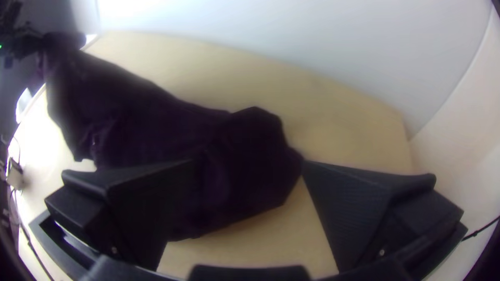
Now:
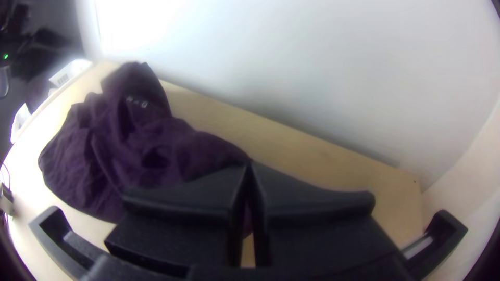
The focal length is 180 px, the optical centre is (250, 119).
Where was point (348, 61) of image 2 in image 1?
[327, 12]
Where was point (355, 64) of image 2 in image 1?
[332, 14]
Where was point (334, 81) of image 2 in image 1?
[317, 28]
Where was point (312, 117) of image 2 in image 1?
[301, 60]
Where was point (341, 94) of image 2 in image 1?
[323, 39]
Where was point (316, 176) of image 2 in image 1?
[308, 96]
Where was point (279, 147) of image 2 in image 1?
[276, 76]
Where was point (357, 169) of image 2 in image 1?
[342, 95]
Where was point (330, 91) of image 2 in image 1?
[314, 37]
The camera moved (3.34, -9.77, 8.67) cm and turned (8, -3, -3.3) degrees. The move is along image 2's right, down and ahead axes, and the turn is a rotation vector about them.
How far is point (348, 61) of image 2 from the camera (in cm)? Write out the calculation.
Match in image 1: (327, 12)
Lens distortion: too large to triangulate
Estimated depth ≈ 33.7 cm
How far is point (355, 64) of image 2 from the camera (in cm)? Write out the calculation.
Match in image 1: (332, 14)
Lens distortion: too large to triangulate
Estimated depth ≈ 33.2 cm
